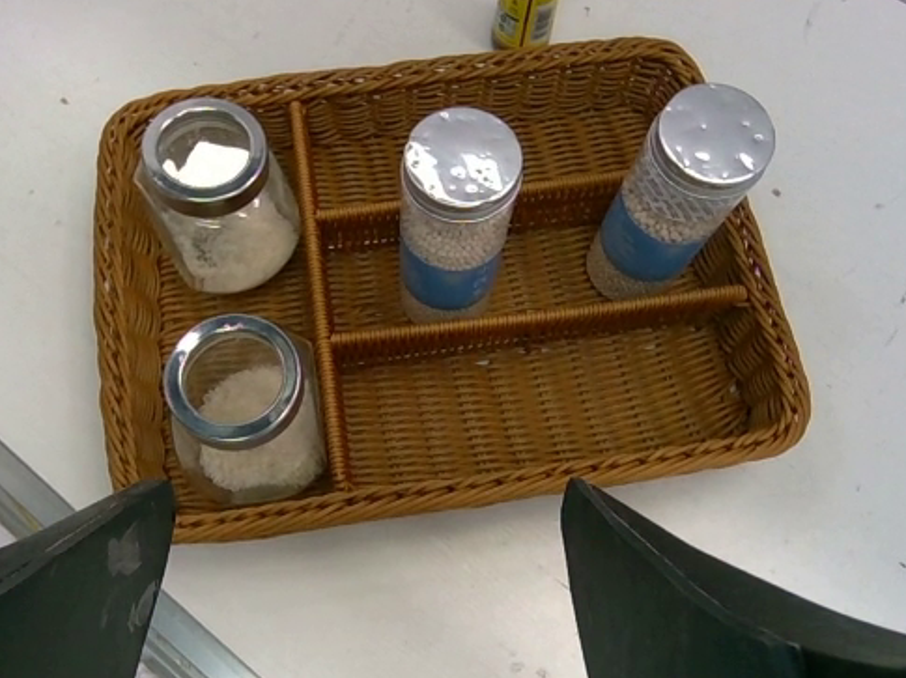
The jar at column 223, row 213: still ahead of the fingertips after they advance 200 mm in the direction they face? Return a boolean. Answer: True
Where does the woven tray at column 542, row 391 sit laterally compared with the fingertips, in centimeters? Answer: Right 9.9 cm.
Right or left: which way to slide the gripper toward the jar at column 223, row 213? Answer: Left.
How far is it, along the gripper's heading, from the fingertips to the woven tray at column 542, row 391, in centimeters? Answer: 22.9 cm.
